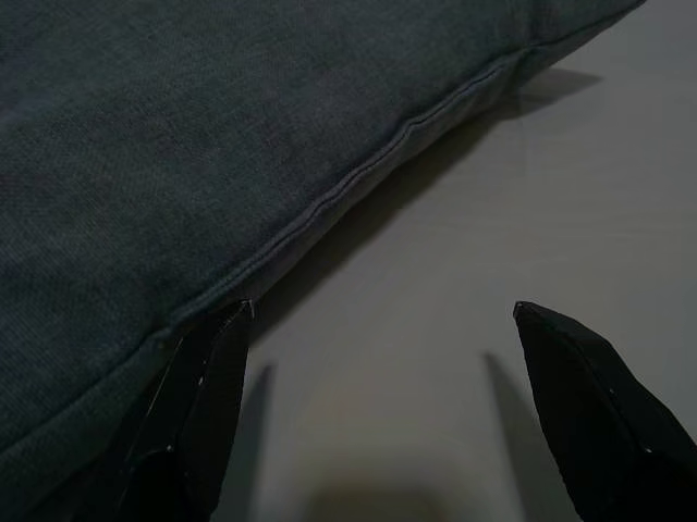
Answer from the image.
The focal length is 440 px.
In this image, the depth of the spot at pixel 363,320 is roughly 16.4 centimeters.
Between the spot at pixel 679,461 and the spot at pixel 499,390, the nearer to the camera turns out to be the spot at pixel 679,461.
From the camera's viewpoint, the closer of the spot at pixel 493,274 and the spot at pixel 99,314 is the spot at pixel 99,314.
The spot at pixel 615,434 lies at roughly 6.9 centimeters from the camera.
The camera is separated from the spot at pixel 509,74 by 20.0 centimeters.
